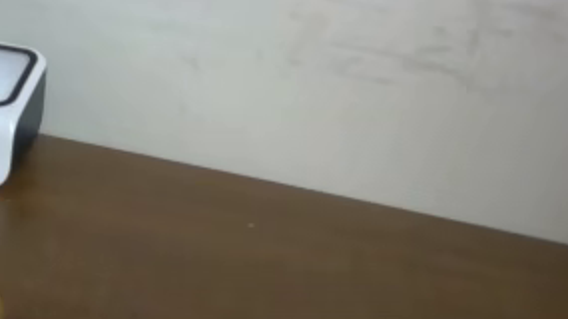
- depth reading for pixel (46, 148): 59cm
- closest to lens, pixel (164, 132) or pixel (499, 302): pixel (499, 302)
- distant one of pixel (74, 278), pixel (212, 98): pixel (212, 98)
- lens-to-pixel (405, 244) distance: 58cm
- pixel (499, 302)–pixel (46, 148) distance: 41cm
